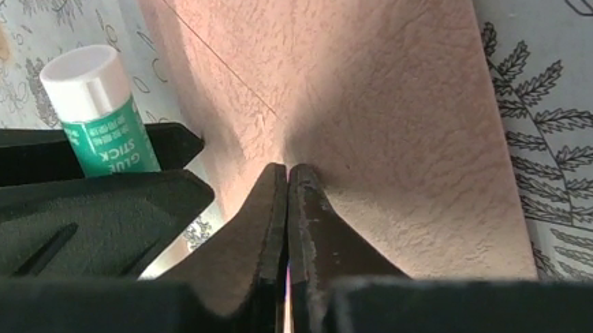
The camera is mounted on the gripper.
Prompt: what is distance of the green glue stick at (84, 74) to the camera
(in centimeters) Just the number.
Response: 14.1

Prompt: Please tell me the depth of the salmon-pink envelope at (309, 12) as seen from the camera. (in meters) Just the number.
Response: 0.124

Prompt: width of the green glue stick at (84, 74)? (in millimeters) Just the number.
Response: 18

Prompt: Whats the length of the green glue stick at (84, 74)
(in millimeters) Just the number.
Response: 34

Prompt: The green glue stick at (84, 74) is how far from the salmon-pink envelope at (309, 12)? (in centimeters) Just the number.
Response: 5.7

